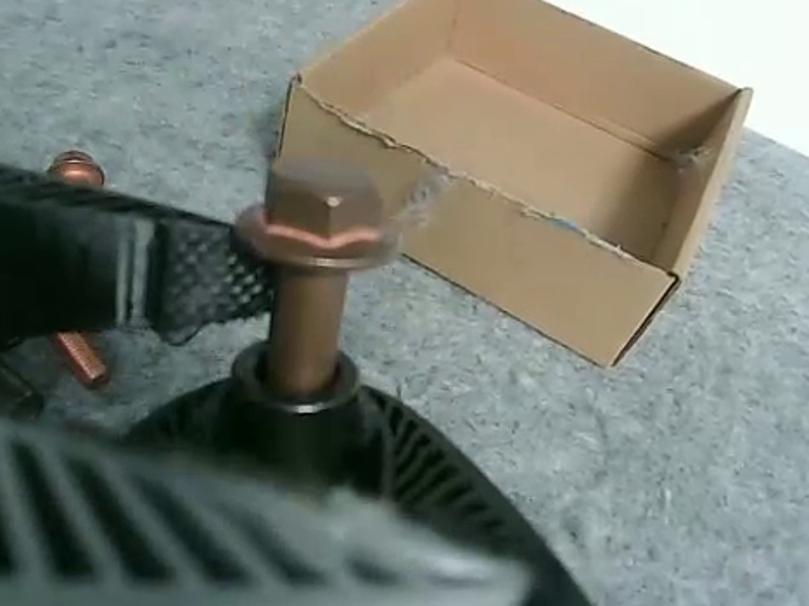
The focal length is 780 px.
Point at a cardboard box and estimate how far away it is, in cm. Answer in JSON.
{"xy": [579, 149], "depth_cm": 37.1}
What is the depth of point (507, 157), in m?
0.356
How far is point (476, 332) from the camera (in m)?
0.281
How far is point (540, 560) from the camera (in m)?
0.087
